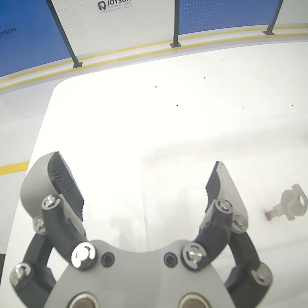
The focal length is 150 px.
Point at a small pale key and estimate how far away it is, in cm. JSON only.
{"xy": [288, 205], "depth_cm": 12.6}
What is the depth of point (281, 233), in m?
0.148
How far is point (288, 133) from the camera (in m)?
0.214
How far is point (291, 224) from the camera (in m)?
0.151
